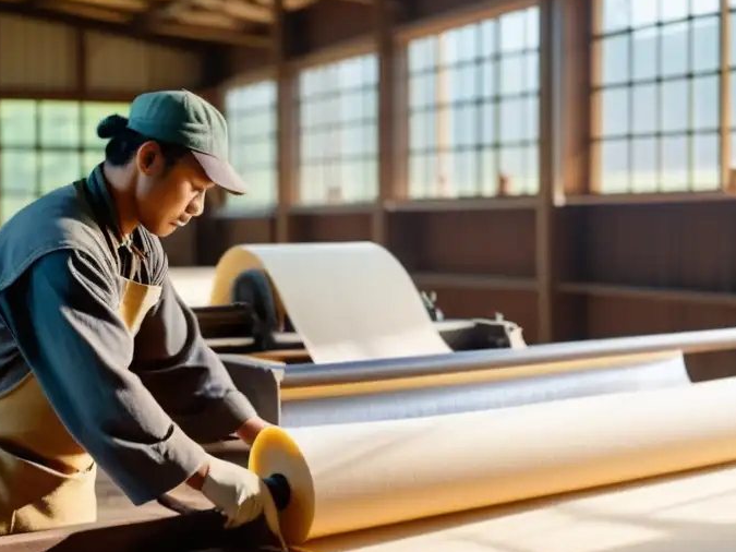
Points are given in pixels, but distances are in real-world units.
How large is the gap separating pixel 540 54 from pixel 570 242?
120 cm

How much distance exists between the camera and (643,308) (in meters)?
7.16

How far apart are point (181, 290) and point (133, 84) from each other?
28.3 ft

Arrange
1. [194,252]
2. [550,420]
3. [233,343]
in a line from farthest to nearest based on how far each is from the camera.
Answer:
[194,252] > [233,343] > [550,420]

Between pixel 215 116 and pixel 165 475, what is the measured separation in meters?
0.53

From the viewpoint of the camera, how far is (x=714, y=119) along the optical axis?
22.4ft

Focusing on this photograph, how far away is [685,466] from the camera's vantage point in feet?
7.86

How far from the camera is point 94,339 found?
5.41 feet

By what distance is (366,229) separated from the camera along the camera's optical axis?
10216 millimetres

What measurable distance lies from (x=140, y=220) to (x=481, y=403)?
96 cm

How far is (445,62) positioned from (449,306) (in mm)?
1872

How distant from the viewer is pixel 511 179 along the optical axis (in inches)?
337

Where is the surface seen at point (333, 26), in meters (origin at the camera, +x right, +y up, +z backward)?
(-0.31, 2.24, -11.08)

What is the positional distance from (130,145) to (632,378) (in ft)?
4.92

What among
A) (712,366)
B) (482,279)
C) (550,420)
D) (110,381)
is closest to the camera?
(110,381)

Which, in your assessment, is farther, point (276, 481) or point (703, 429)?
point (703, 429)

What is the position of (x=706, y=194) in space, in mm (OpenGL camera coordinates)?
(1851, 445, -6653)

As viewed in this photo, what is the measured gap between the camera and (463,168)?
9.16 meters

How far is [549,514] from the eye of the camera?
6.92 feet

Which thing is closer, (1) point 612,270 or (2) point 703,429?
(2) point 703,429

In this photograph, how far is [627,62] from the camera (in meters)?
7.47

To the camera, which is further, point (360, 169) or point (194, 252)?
point (194, 252)

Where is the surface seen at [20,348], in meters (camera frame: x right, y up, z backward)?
(-0.48, -0.10, -1.72)
